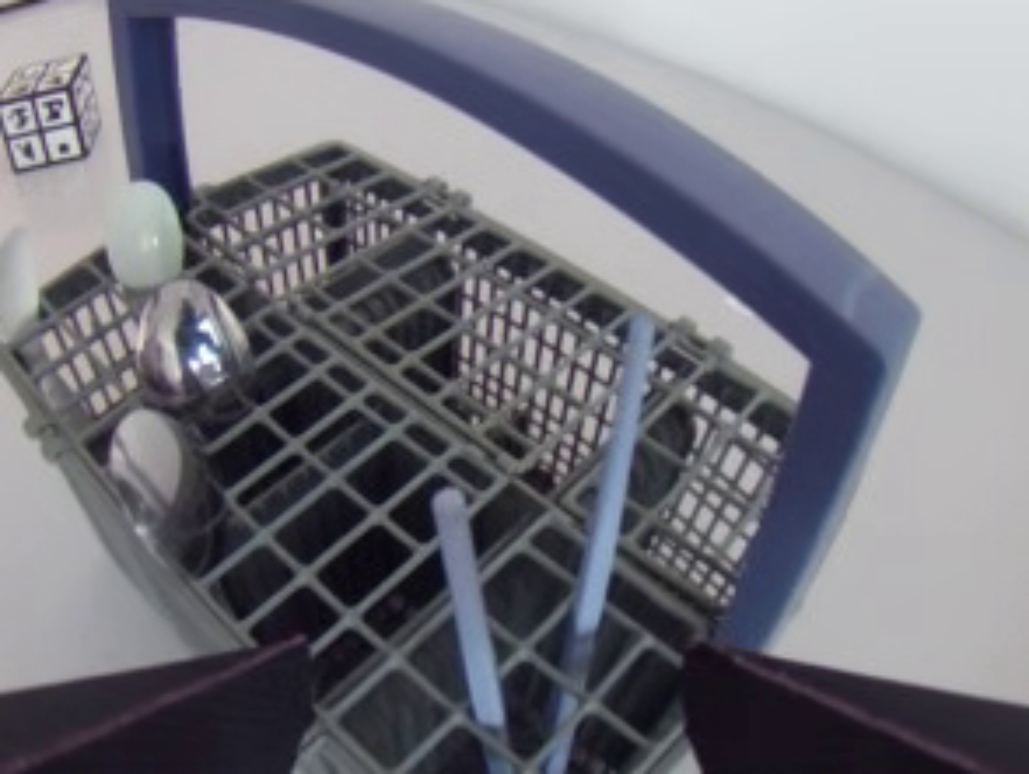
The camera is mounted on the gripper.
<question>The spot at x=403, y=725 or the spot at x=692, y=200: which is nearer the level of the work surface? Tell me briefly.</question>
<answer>The spot at x=403, y=725 is lower.</answer>
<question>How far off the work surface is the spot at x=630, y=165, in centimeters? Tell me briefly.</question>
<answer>Its height is 21.2 centimetres.</answer>
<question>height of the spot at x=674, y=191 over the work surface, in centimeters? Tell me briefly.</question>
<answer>It's 21.1 centimetres up.</answer>
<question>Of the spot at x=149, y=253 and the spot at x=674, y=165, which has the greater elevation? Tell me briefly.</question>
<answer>The spot at x=674, y=165 is higher.</answer>
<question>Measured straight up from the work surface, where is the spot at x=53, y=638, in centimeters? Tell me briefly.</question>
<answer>It's 0.0 centimetres up.</answer>
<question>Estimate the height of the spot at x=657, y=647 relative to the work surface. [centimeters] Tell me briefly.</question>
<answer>It's 12.2 centimetres up.</answer>
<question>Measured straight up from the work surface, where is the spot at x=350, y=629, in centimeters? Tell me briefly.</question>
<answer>Its height is 12.0 centimetres.</answer>
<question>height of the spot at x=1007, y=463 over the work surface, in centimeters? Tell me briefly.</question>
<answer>It's 0.0 centimetres up.</answer>
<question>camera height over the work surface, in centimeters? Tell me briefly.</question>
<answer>The camera is at 26.7 centimetres.</answer>
